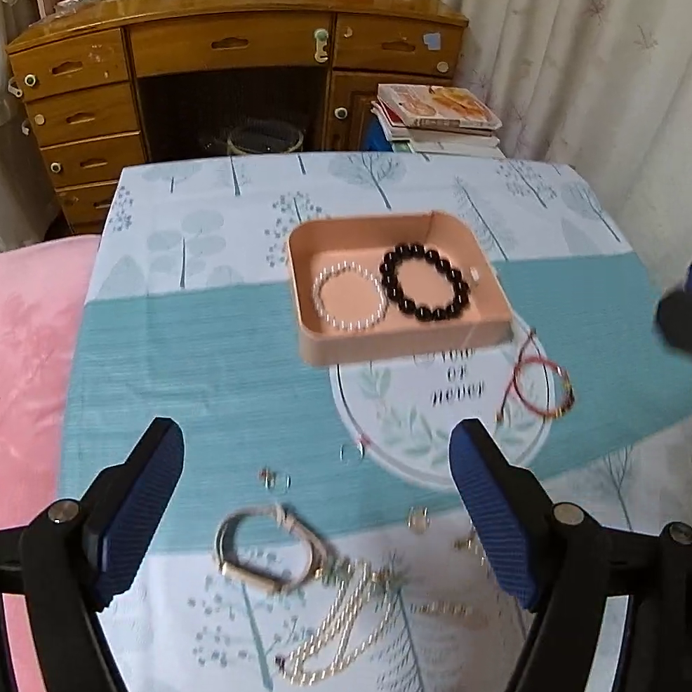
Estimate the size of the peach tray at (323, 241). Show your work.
Physical size ≈ 18.4 cm
Edges: (293, 296), (492, 271)
Size in pixels = sqrt((492 - 293)^2 + (296 - 271)^2) = 201 px
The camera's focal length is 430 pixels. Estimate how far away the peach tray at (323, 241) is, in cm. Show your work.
Distance from the camera = focal length * physical size / size in pixels = 430 * 18.4 / 201 = 39.4 cm
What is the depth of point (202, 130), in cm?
132.6
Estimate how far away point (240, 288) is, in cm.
39.8
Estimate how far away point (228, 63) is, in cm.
92.2
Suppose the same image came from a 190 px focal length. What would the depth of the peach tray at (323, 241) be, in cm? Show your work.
Distance from the camera = focal length * physical size / size in pixels = 190 * 18.4 / 201 = 17.4 cm
